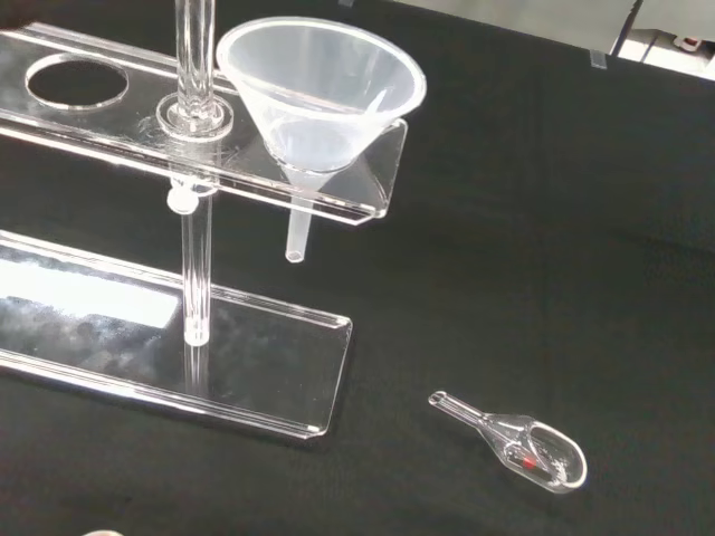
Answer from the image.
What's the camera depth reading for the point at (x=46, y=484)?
Approximately 15.0 inches
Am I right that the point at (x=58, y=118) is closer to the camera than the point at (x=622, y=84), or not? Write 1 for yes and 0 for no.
1
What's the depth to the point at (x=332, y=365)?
Approximately 18.2 inches
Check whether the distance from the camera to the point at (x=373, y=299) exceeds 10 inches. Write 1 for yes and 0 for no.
1
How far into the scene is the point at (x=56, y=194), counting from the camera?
Approximately 20.7 inches
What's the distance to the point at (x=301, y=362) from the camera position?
Approximately 18.2 inches
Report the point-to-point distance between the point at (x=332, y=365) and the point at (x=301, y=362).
Approximately 0.8 inches
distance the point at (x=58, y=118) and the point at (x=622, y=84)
Approximately 26.4 inches
